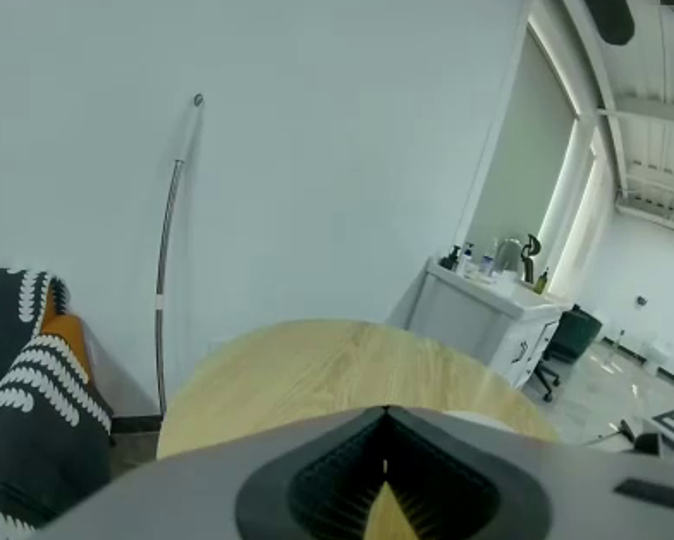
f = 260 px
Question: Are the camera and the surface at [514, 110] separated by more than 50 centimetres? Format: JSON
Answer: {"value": true}

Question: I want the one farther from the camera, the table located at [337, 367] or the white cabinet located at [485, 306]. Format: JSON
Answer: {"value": "white cabinet"}

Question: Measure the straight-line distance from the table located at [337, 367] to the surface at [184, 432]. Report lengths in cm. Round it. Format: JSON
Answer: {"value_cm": 25}

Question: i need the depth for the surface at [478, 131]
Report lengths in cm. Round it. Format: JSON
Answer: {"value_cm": 101}

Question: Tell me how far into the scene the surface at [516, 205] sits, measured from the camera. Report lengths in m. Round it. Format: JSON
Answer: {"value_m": 1.57}

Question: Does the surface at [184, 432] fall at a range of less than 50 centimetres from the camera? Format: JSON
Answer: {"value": true}

